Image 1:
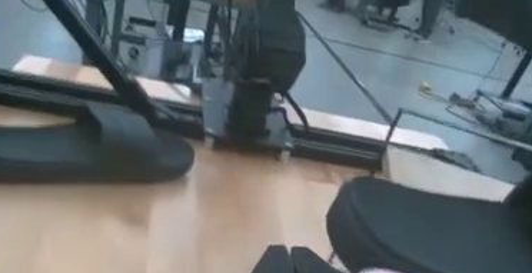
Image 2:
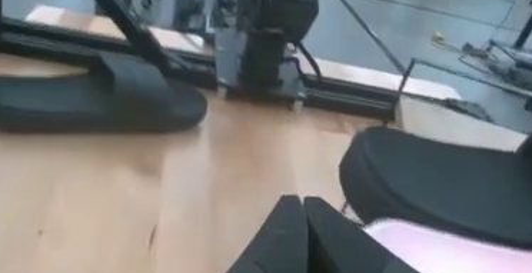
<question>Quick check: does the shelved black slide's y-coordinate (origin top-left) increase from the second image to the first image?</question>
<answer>yes</answer>
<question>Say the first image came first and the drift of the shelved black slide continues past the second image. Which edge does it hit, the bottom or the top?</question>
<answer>the top</answer>
